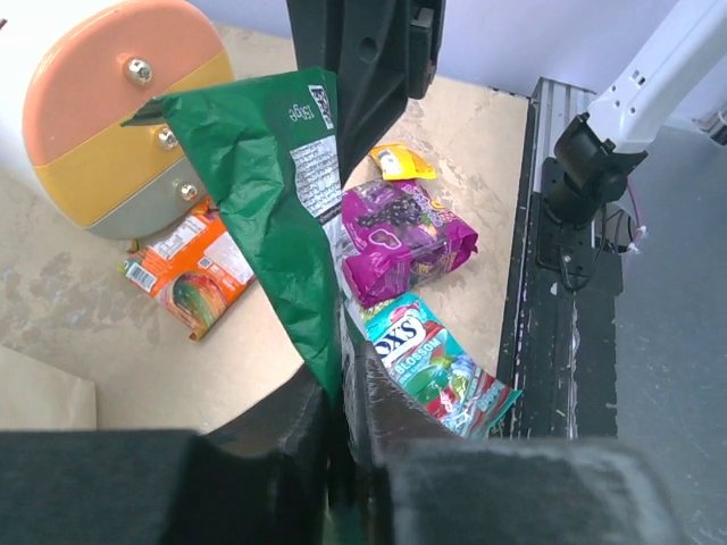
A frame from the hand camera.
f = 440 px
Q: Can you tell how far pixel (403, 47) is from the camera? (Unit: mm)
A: 202mm.
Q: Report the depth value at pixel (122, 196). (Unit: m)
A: Pixel (122, 196) sits about 0.440m away.
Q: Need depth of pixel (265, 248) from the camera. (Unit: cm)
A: The camera is 10.2cm from pixel (265, 248).
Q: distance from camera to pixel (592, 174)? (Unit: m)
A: I'd say 0.489m.
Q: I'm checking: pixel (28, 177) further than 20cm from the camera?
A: yes
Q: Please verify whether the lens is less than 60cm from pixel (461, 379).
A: yes
